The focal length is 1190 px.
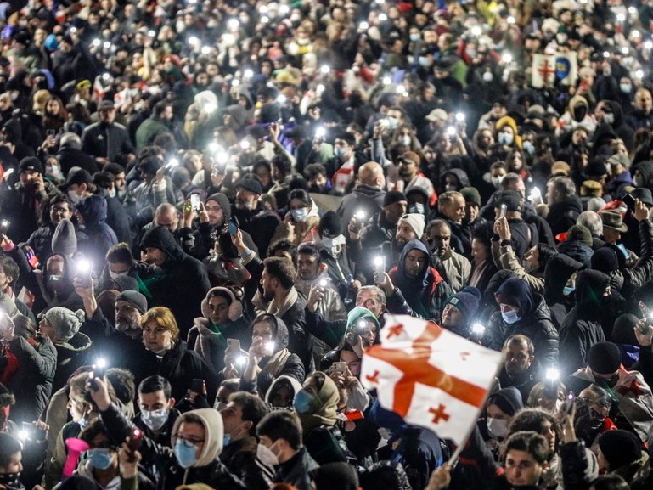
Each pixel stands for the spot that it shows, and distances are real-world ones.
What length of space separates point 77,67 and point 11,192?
276 inches

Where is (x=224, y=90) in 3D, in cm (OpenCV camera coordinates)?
(-127, -192, 1490)

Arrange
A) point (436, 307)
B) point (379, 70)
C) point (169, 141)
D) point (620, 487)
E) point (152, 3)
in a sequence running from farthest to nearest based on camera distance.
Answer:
point (152, 3) > point (379, 70) > point (169, 141) > point (436, 307) > point (620, 487)

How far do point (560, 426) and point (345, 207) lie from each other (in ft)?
15.4

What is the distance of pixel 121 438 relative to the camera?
5660 mm

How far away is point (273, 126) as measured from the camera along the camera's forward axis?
12.2 metres

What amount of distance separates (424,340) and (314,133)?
7510 millimetres

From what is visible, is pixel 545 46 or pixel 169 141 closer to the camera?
pixel 169 141

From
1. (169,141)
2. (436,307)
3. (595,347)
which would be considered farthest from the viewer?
(169,141)

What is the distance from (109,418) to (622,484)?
239 centimetres

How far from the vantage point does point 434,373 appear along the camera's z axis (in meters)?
5.36

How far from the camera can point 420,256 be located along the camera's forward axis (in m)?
8.58

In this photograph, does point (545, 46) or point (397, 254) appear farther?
point (545, 46)

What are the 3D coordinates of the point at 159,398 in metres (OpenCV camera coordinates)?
(-0.87, 0.80, 6.26)

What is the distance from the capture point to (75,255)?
9.28 m

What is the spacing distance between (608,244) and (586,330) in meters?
1.67

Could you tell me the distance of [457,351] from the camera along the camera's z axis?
214 inches

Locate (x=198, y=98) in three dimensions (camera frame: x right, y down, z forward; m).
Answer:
(-1.52, -1.74, 14.23)

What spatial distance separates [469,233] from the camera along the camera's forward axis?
946cm

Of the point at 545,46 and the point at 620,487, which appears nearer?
the point at 620,487

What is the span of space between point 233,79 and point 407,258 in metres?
7.37

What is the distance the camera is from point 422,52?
52.8 ft

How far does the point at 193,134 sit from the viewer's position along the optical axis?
13.6 m
